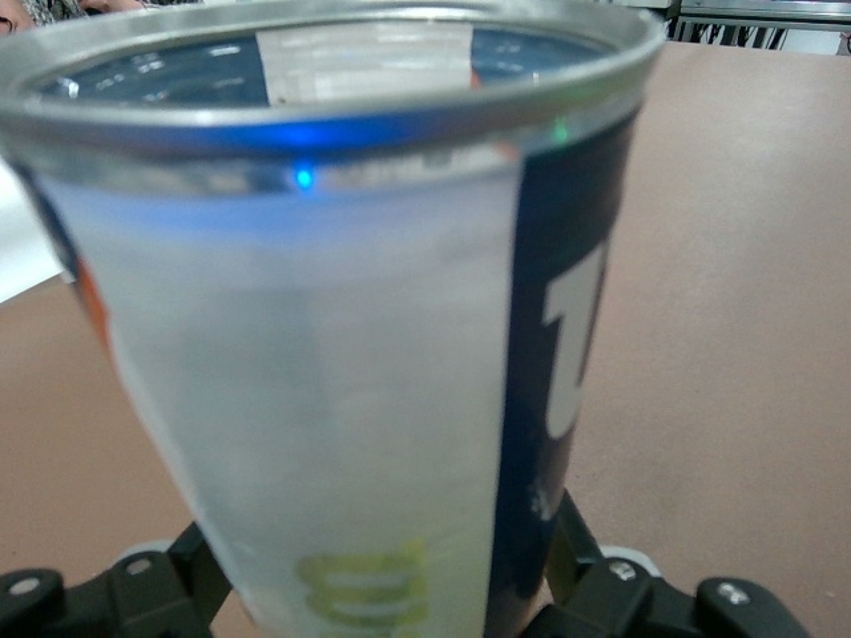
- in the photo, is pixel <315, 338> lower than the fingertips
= no
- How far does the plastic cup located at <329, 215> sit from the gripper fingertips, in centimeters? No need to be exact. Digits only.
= 12
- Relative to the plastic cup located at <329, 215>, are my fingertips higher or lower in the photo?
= lower
